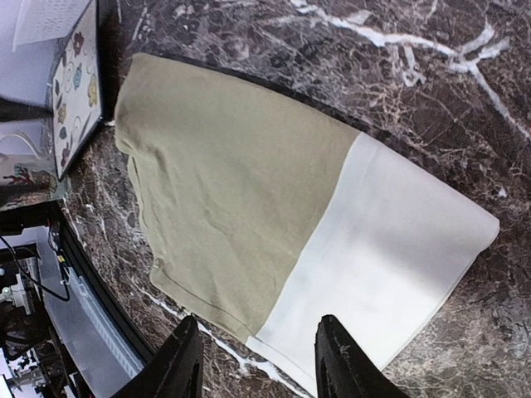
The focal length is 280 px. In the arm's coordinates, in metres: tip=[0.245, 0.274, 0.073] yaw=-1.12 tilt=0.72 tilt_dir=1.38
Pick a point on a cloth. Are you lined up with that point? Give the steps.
Cloth: pixel (283, 220)
Spot straight below the gripper: (327, 290)
Error right in the image ≈ -0.025 m
Error up in the image ≈ 0.039 m
Image right, in the arm's axes = (cos(yaw), sin(yaw)) = (cos(-1.12), sin(-1.12)) = (0.436, -0.900)
Image up, in the arm's axes = (-sin(yaw), cos(yaw)) = (0.900, 0.436)
Move = error right * image right + error up * image up = -0.025 * (0.436, -0.900) + 0.039 * (0.900, 0.436) = (0.024, 0.040) m
New position = tip + move = (0.245, 0.274) + (0.024, 0.040) = (0.269, 0.314) m
Distance to move = sqrt(0.024^2 + 0.040^2) = 0.047 m
Lined up (within 0.02 m)? 0.047 >= 0.02, so no
